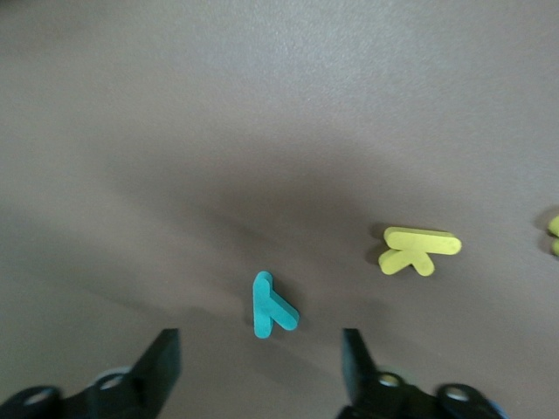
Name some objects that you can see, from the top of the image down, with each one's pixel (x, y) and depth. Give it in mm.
- yellow foam letter: [408, 247]; 154 mm
- blue foam letter: [269, 307]; 166 mm

